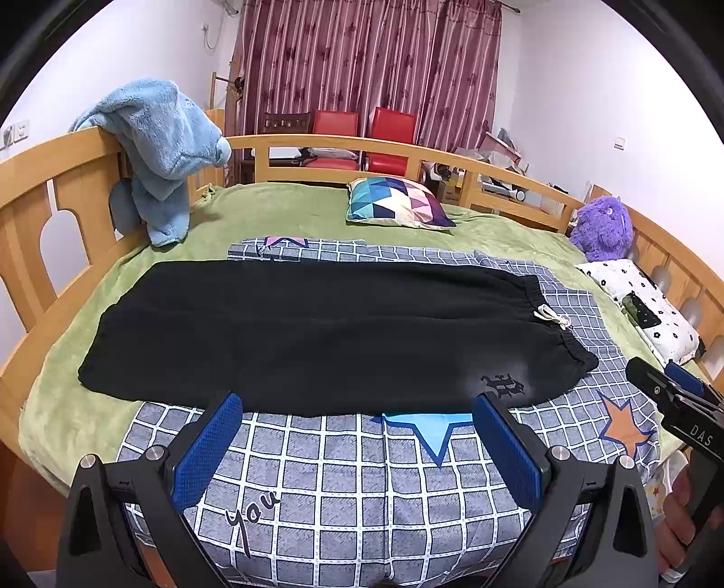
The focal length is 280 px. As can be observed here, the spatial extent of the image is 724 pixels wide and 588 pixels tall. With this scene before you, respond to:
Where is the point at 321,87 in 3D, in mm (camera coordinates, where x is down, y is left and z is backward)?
(-1915, 305, -1761)

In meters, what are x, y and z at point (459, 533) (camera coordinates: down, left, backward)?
(0.240, -0.112, -0.220)

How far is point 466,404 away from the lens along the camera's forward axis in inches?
14.12

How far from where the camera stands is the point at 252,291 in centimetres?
49.2

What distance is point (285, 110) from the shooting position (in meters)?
1.862

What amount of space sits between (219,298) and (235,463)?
308 millimetres

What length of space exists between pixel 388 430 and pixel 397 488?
0.256 ft

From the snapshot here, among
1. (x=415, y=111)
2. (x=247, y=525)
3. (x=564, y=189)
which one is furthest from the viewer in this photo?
(x=415, y=111)

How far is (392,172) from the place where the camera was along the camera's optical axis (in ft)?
5.866

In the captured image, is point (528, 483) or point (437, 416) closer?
point (528, 483)

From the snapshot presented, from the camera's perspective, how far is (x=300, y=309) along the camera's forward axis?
0.471m

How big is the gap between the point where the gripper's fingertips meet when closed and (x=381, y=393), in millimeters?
239

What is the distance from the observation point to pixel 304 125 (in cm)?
191.5

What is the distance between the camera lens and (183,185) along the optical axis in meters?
0.665

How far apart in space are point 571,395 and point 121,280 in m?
0.986

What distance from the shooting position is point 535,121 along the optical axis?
1567mm

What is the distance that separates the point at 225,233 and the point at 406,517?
0.792 m

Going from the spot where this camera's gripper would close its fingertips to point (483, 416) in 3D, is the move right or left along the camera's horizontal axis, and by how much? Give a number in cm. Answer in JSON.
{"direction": "right", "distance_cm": 5.3}

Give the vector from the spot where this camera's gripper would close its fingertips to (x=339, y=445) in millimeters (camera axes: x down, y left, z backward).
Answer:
(117, 22, -167)

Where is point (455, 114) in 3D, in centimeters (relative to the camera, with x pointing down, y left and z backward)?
(-182.3, -88.7, -194.2)

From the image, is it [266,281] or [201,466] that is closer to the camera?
[201,466]

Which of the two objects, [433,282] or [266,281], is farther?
[433,282]

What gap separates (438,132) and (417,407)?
8.402 feet

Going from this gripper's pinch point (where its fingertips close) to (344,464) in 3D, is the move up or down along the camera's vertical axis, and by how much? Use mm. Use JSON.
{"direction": "down", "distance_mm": 133}

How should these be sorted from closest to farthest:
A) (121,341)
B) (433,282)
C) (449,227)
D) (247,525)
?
(247,525) → (121,341) → (433,282) → (449,227)

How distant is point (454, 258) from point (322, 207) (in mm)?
492

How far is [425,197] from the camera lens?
36.54 inches
